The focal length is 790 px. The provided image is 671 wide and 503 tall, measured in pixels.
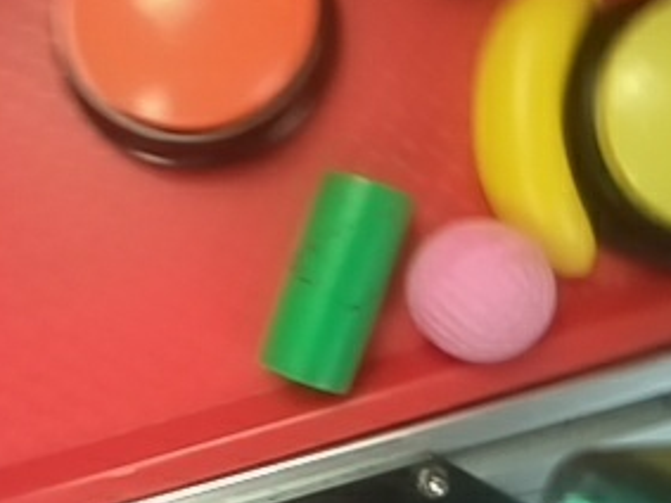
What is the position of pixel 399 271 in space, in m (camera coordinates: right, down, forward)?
(0.020, 0.006, 0.250)

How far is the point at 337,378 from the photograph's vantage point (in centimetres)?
22.4

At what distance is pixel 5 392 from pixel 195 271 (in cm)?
7.3

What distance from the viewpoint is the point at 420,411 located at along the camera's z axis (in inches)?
9.34

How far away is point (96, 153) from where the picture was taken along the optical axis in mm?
248

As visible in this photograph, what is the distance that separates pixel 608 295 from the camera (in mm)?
252

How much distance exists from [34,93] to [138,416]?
4.35 inches

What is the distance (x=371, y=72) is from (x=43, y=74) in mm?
106

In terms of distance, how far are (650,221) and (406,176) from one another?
73 mm

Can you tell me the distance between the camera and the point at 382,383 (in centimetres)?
23.8

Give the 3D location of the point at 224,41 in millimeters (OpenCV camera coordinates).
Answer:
(-31, -60, 222)

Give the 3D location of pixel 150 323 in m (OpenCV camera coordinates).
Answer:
(-0.059, 0.023, 0.246)

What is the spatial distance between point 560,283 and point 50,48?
17.9 cm

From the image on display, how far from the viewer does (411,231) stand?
10.00 inches

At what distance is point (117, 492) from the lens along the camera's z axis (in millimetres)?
231

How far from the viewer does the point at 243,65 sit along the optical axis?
22.4 cm

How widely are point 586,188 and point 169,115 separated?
0.405 ft

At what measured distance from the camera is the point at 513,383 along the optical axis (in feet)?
0.787
